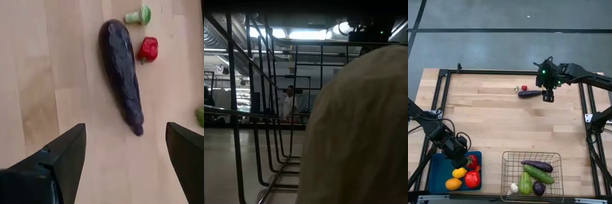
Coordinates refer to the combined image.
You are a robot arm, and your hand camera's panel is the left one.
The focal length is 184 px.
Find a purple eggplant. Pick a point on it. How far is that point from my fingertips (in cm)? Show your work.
Where the fingertips would meet: at (123, 133), depth ≈ 10.9 cm
Purple eggplant: at (122, 73), depth ≈ 23.5 cm
Forward = object depth − fingertip depth = 23.5 − 10.9 = 12.6 cm
Right of the fingertips ≈ 1.1 cm
Down from the fingertips ≈ -5.4 cm
Distance = √(forward² + right² + down²) = √(12.6² + 1.1² + (-5.4)²) = 13.8 cm
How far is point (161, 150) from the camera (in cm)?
28.3
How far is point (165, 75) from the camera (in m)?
0.28
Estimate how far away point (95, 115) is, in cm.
26.6
